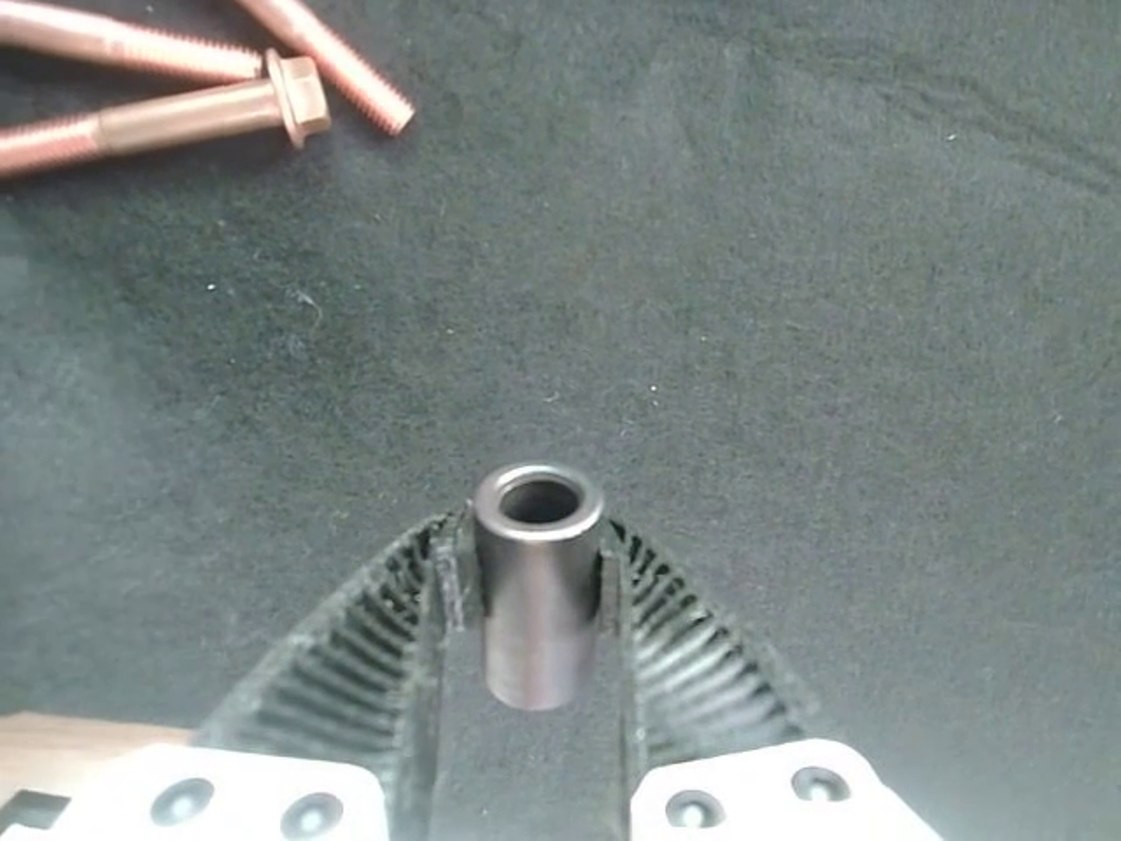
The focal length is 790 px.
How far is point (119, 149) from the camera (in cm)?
17.6
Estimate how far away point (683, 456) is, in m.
0.223
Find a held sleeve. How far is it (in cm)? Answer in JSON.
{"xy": [538, 605], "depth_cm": 12.1}
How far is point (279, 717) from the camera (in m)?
0.085
